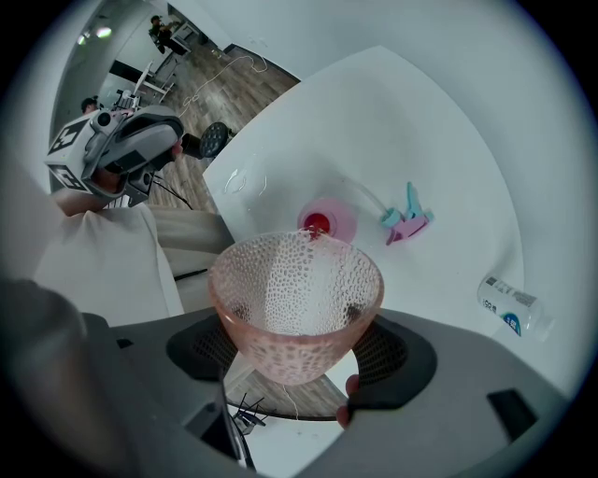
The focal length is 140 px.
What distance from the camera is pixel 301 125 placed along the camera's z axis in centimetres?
24.7

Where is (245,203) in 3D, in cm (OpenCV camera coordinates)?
(-11.4, -7.7, 30.4)

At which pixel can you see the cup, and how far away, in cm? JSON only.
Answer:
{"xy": [294, 300], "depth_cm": 10.3}

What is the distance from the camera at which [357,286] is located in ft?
0.255

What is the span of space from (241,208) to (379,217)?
0.284 m

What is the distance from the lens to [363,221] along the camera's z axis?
0.766ft

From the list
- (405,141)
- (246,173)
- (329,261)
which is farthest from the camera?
(246,173)

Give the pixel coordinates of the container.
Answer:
(327, 221)

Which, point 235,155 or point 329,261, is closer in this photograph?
point 329,261

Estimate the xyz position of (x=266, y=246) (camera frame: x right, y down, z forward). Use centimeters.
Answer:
(-1.9, 0.6, 9.0)

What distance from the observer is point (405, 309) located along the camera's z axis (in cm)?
22.0

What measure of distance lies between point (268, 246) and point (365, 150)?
0.824 ft

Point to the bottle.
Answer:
(509,307)

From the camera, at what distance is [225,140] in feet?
3.318

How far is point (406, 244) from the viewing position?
0.697 feet

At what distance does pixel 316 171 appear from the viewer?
0.250 metres

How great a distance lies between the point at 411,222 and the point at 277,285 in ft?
0.757

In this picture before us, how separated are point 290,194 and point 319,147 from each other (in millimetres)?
109

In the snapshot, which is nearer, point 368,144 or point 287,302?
point 287,302

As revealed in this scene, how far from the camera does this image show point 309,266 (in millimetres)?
97
